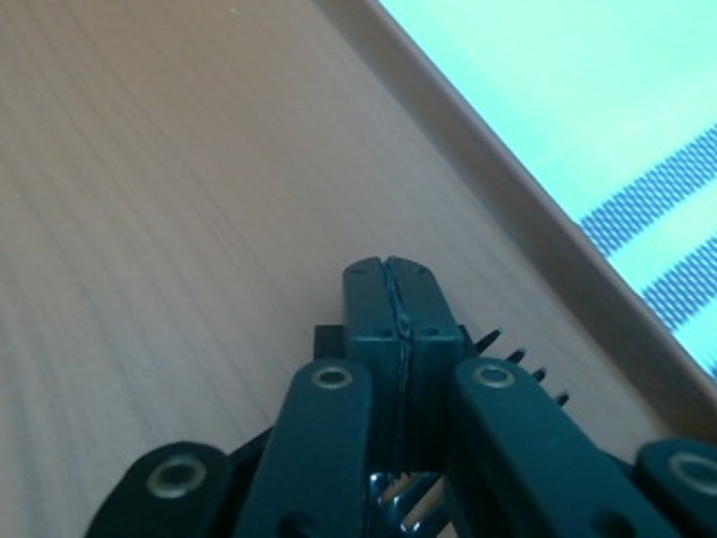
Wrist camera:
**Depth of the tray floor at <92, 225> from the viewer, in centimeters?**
11.8 centimeters

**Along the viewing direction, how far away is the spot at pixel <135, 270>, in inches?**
4.5 inches

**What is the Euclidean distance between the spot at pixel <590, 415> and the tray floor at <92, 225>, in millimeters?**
126 millimeters

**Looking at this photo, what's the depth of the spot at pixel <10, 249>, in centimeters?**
11.6 centimeters

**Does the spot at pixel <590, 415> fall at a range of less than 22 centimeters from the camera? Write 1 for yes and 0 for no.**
1

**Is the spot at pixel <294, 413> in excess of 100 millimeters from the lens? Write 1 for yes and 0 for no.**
0

